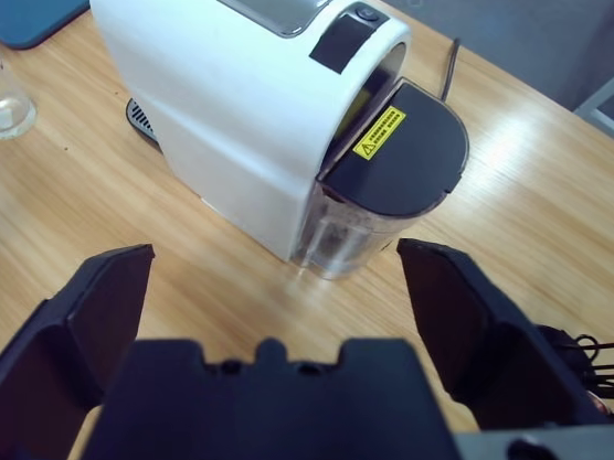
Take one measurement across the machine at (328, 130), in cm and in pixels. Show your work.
Real size ~ 24.7 cm
Edge pixels: (155, 130), (465, 130)
Size in the image = 465 - 155 = 310 px
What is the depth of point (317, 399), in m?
0.05
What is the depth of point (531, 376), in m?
0.07
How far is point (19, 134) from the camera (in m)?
0.39
